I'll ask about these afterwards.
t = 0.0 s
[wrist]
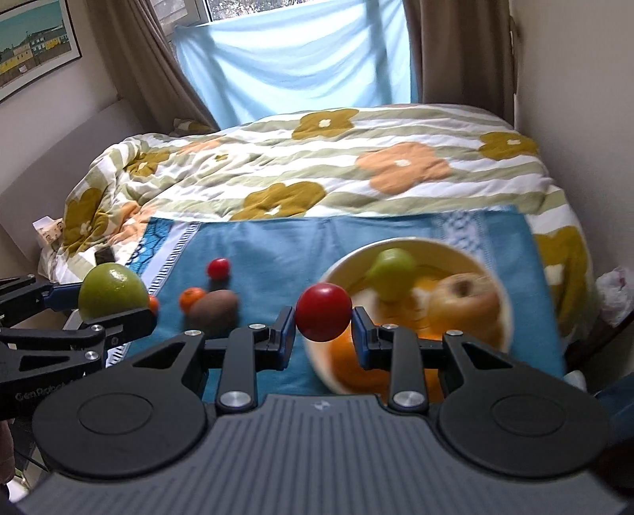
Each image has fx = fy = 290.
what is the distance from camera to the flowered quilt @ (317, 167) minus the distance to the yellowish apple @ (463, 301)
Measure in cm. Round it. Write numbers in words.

sixty-eight centimetres

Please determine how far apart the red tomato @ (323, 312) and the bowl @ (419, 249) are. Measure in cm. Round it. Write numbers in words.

twenty-two centimetres

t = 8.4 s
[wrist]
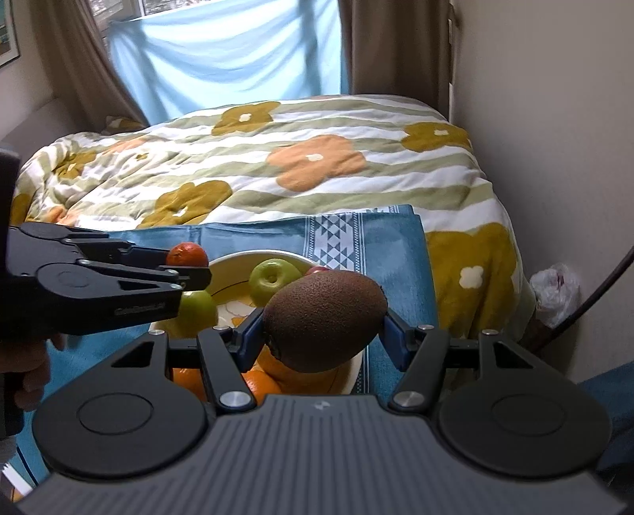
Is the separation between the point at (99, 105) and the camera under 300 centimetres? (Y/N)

Y

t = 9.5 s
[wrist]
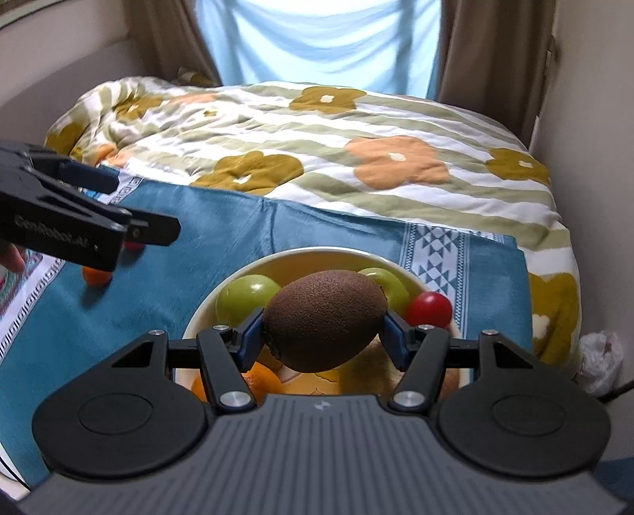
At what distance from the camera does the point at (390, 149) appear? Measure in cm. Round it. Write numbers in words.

seventy-eight centimetres

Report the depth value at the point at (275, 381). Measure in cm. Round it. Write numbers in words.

sixteen centimetres

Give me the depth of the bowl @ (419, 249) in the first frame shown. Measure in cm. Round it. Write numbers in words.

thirty-two centimetres

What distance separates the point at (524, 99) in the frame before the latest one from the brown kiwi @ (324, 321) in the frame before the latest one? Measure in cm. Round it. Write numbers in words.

ninety-one centimetres

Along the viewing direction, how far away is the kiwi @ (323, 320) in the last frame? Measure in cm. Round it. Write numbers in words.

twelve centimetres

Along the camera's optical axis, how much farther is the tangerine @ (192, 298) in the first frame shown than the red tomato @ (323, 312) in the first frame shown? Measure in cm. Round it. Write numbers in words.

twenty centimetres

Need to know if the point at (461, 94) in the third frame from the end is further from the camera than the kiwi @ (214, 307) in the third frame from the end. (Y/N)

Y

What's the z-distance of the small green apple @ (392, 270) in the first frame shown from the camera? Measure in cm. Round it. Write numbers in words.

twenty-nine centimetres

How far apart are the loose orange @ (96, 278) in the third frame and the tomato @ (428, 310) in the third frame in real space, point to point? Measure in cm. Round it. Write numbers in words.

thirty-one centimetres

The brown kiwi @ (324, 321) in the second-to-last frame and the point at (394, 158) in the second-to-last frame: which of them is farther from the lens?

the point at (394, 158) in the second-to-last frame

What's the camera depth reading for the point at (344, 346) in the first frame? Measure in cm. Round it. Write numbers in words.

twenty-three centimetres

